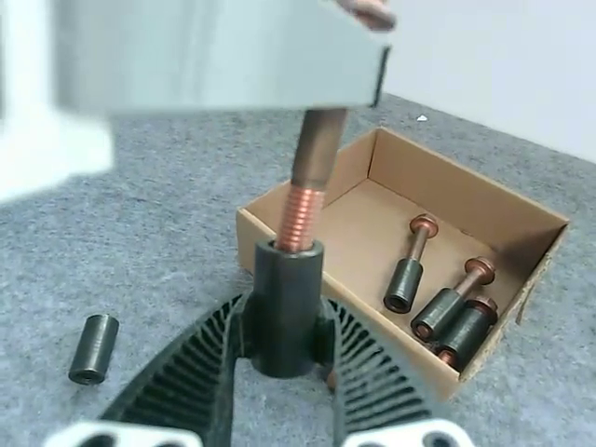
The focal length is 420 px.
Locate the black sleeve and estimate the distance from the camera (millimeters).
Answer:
[286,296], 106 millimeters

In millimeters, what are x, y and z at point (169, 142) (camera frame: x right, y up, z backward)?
(-131, 76, -393)

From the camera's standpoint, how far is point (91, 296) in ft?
0.863

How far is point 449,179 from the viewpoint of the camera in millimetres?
307

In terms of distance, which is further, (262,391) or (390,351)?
(262,391)

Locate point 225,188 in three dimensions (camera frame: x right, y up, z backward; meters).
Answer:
(-0.069, 0.029, -0.348)

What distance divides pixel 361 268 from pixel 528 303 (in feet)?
0.367

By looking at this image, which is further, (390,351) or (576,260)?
(576,260)

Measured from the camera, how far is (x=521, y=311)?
0.274m

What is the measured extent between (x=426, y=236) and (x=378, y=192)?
0.064 meters

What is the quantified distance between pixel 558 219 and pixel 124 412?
27.5cm

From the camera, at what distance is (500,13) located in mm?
378

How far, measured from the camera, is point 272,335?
0.110 meters

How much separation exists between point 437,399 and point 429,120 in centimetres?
40.3

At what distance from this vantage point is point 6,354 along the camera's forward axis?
0.232 m

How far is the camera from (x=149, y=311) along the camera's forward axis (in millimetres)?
258

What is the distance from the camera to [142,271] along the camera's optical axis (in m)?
0.280
